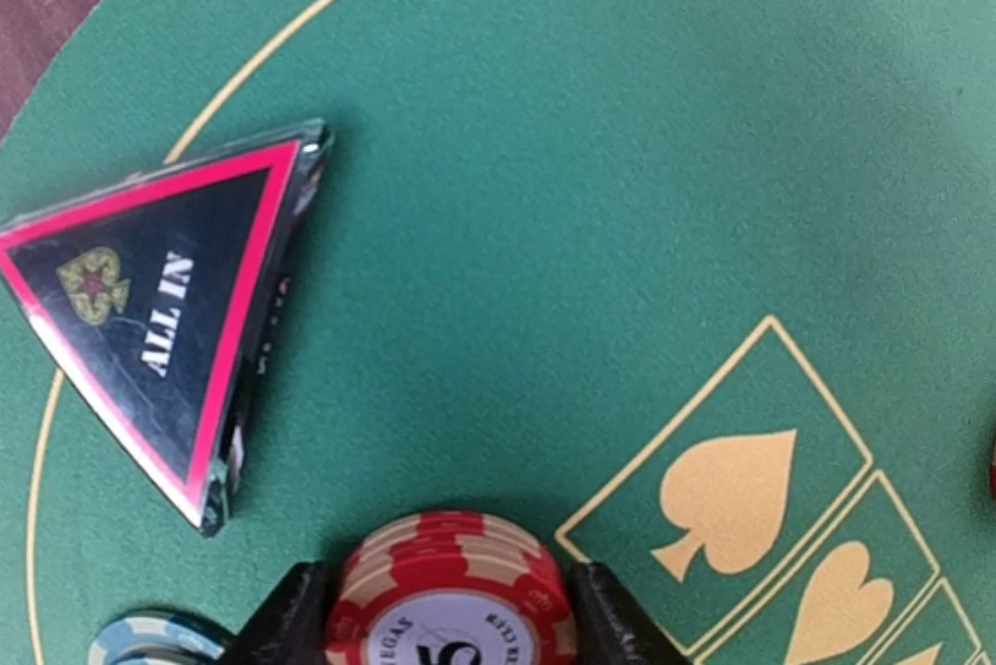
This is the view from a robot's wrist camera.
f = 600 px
1. Quick one: depth of the small red-rimmed black triangle seen at (147, 281), in mm? No need to be exact. Return JSON.
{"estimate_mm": 85}
2. Looking through the gripper camera, what's the vertical distance between the gripper's aim line and the small red-rimmed black triangle seen at (147, 281), in mm? No need to be exact. Return JSON. Positive means down.
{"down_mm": -52}
3. With respect to the gripper, is the small red-rimmed black triangle seen at (147, 281) located on the left or on the right? Return JSON.
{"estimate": "left"}
